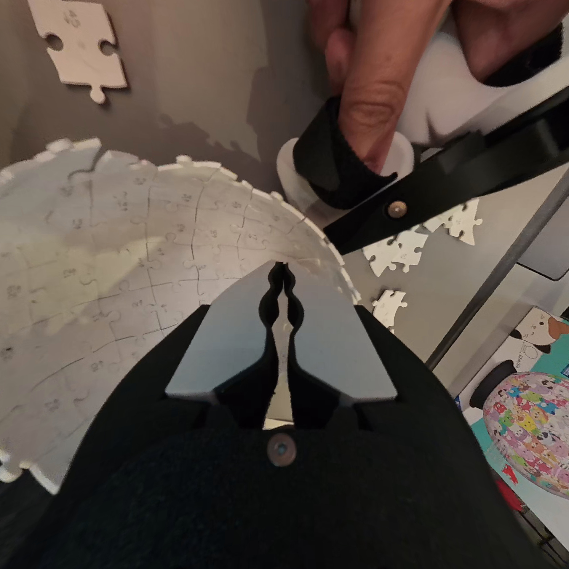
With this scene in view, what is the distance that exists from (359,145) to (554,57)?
66 mm

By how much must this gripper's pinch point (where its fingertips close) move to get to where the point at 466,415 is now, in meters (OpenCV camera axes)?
(0.251, 0.190, 0.186)

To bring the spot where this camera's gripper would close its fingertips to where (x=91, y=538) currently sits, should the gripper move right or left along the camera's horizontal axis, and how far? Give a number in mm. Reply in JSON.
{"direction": "left", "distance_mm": 30}

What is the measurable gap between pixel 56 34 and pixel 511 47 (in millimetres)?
173

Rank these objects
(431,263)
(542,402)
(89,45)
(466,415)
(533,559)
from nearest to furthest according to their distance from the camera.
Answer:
1. (533,559)
2. (89,45)
3. (431,263)
4. (542,402)
5. (466,415)

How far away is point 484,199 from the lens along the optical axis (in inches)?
7.86

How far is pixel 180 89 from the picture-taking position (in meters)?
0.120

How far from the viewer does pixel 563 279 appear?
0.926 feet

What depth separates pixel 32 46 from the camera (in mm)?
101

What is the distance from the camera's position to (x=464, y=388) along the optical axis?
1.107 ft

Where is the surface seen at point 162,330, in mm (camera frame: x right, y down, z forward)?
(-76, 29, 149)

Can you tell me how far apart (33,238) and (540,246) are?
15.23 inches

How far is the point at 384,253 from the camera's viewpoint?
0.640ft

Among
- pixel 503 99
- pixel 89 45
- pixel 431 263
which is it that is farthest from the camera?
pixel 431 263

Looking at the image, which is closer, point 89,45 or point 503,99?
point 503,99

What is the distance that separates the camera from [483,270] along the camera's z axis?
238 mm

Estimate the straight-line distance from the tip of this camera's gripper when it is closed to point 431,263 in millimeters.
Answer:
153

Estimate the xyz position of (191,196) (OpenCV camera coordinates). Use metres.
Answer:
(-0.043, -0.041, 0.112)

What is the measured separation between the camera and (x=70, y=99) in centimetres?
11.1

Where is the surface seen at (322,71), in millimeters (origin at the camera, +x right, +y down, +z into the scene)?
(21, -118, 132)

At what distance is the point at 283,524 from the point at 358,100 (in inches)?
4.34

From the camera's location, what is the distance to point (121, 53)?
10.9 centimetres

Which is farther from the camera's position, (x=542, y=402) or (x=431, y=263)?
(x=542, y=402)

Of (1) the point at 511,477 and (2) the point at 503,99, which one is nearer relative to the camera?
(2) the point at 503,99

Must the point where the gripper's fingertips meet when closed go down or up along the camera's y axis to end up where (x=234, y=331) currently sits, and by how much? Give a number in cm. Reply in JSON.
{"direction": "down", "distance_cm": 2.6}

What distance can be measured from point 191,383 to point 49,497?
26.1cm

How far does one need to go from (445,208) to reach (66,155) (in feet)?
0.376
